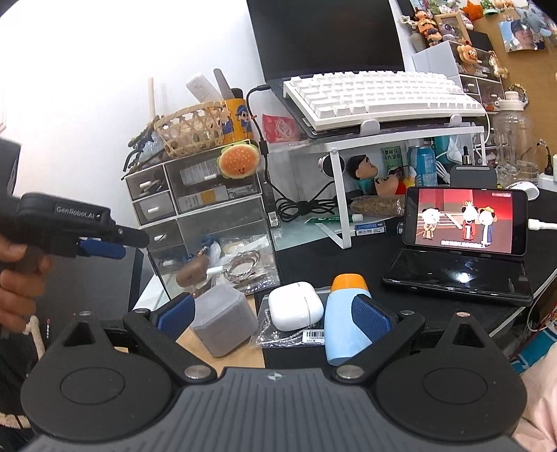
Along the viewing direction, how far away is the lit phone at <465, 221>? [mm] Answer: 229 millimeters.
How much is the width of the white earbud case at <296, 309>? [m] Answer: 0.043 meters.
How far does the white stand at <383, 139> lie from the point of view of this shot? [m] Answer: 0.302 meters.
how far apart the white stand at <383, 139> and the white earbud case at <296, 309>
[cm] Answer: 24.5 centimeters.
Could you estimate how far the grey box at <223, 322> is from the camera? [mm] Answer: 195 millimeters.
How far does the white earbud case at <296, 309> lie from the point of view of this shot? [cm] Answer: 20.1 centimeters.
